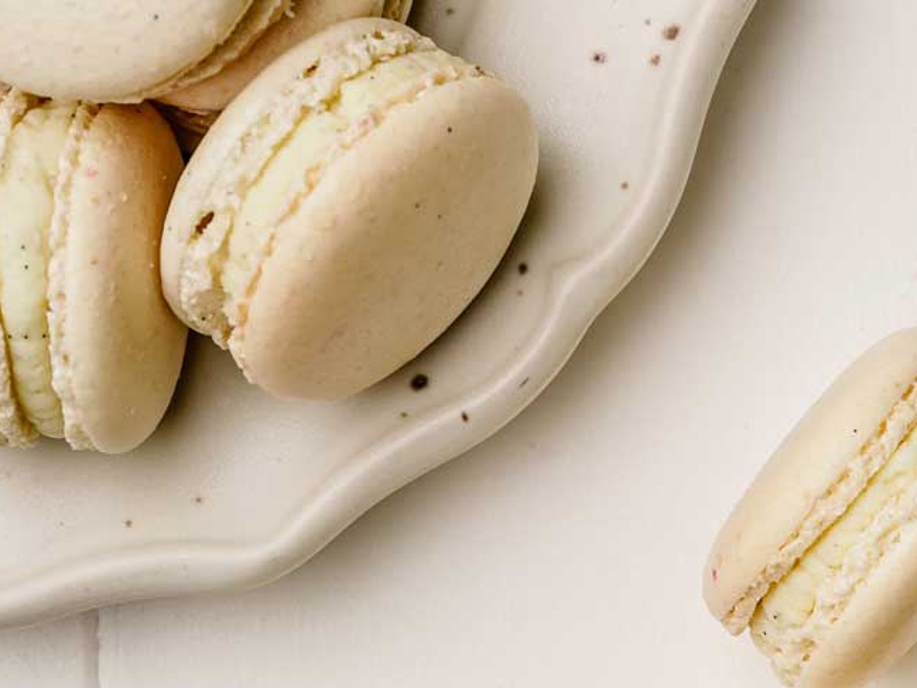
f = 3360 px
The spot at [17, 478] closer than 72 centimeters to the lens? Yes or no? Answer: yes
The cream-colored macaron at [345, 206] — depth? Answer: 38.5 centimeters
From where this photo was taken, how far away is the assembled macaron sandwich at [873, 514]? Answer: 40.2 centimeters
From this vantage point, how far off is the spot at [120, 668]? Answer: 43.3 centimeters
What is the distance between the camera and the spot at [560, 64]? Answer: 41.3 centimeters
